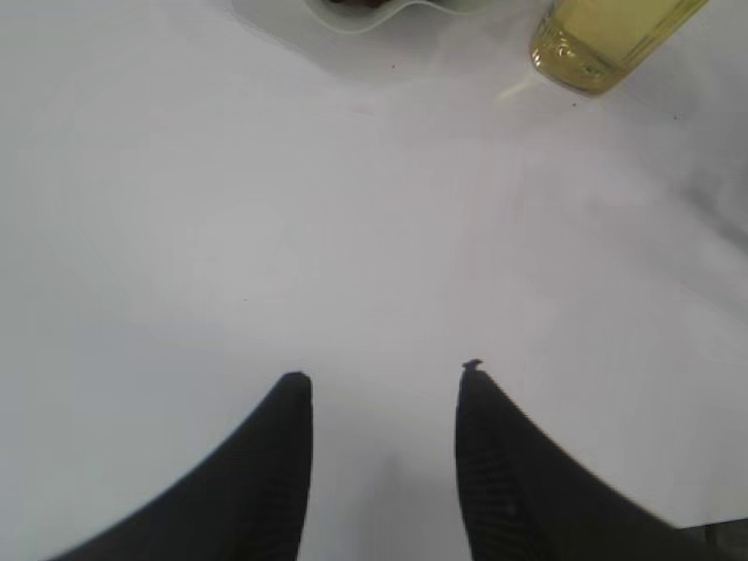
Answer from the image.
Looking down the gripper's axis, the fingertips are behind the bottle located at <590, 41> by 25.3 centimetres.
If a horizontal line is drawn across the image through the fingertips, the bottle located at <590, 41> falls above it.
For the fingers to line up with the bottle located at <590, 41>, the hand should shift 11.9 centimetres to the right.
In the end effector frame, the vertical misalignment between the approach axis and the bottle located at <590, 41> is 7.1 centimetres up.
